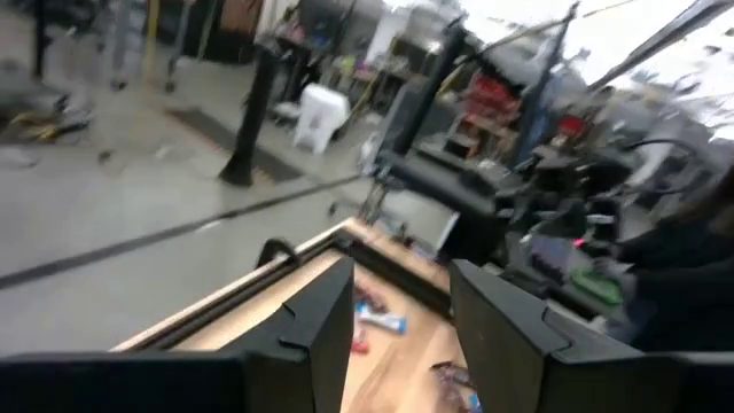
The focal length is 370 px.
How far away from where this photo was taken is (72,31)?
2.968 metres

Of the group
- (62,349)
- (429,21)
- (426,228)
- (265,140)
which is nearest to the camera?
(62,349)

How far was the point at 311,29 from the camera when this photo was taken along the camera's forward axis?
164.12 inches

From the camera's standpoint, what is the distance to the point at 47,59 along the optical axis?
10.016 ft

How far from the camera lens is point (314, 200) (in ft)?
9.970

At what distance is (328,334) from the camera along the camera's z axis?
0.222 ft

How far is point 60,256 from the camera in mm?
1567

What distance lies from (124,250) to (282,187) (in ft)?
4.655

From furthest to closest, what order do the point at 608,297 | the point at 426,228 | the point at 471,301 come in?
the point at 426,228 → the point at 608,297 → the point at 471,301

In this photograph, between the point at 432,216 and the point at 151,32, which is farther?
the point at 151,32

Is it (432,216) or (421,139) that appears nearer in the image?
(421,139)

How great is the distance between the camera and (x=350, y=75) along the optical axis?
4.678m

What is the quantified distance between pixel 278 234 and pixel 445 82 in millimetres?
1608

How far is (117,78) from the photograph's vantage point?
11.537 feet

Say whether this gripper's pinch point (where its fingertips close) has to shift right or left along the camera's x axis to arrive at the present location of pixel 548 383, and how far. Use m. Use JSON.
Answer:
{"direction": "right", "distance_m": 0.018}

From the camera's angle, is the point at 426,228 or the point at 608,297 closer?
the point at 608,297

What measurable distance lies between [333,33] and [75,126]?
273.7 cm

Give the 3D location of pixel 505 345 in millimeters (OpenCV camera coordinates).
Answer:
(27, 27, 73)

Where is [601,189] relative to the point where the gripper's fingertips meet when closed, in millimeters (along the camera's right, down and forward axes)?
(348, -51, 461)

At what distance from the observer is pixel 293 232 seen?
2.467m

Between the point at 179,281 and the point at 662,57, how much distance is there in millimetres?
4955

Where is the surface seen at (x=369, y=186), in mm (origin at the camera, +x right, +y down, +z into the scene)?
(-3, -244, 3802)

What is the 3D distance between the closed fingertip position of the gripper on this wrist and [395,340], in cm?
55.2

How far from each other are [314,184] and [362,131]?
1855 millimetres

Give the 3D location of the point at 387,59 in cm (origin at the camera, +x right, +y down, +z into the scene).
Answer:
(20.9, -186.5, 457.3)

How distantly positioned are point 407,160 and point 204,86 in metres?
4.291

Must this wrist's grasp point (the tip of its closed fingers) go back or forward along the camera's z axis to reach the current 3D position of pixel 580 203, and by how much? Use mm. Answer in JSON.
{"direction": "forward", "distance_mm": 407}
